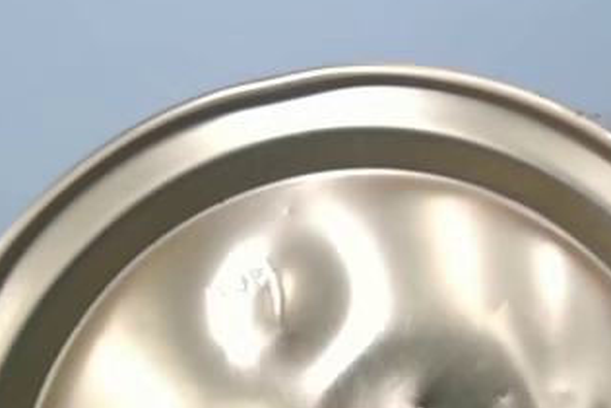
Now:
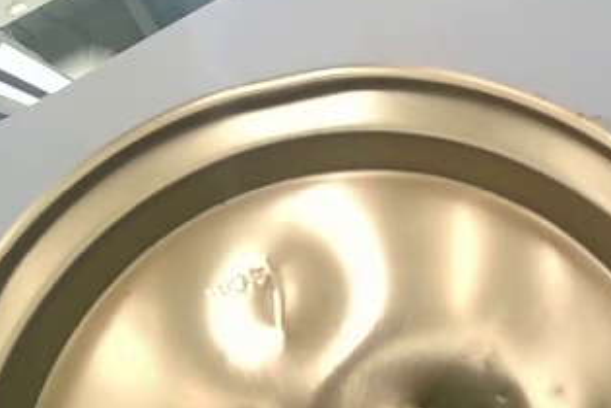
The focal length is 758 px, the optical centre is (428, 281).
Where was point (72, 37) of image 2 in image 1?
out of view
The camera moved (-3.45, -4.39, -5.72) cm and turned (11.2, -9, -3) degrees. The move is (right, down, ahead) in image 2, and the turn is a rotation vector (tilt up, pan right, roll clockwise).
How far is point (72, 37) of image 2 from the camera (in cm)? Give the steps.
Match in image 1: out of view, so can't triangulate
Depth by eye ~ 186.0 cm
